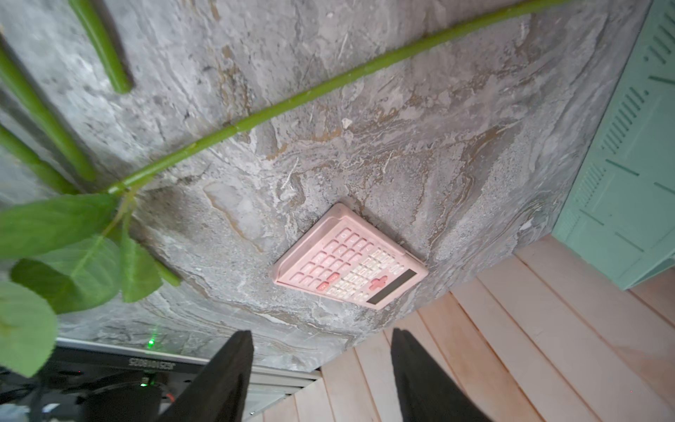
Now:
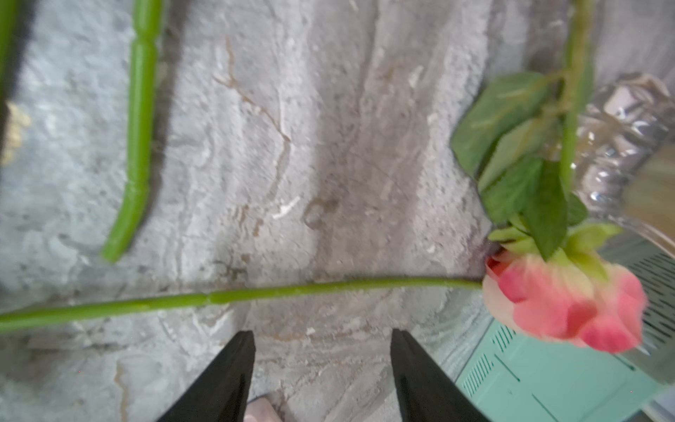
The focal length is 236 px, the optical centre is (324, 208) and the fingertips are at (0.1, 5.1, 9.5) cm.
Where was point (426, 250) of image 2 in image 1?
out of view
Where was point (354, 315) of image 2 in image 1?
[389, 88]
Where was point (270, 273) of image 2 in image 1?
[263, 63]
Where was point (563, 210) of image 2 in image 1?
out of view
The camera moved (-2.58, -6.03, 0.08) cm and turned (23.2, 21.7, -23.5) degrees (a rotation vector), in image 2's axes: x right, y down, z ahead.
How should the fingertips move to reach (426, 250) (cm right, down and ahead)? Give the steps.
In image 1: out of view, so can't triangulate
Estimated depth ~ 14.7 cm
Right of the camera = (x - centre x) * depth / focal length = (426 - 324) * 14.7 / 236 = 6.4 cm
Down from the camera = (y - centre y) * depth / focal length = (250 - 208) * 14.7 / 236 = 2.6 cm
From the fingertips = (right, down, depth) - fingertips = (6.4, 2.6, 14.7) - (0.1, 5.1, 9.5) = (6.3, -2.5, 5.2) cm
Would the fingertips close on that exact spot? no
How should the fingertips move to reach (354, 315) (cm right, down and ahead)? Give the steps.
In image 1: (389, 88)
Lens distortion: small, but non-square pixels can throw off triangulation
Estimated depth ~ 15.1 cm
Right of the camera ~ 1.9 cm
Down from the camera ~ 6.4 cm
From the fingertips = (right, down, depth) - fingertips = (1.9, 6.4, 15.1) - (0.1, 5.1, 9.5) = (1.8, 1.3, 5.6) cm
Would the fingertips close on that exact spot? no
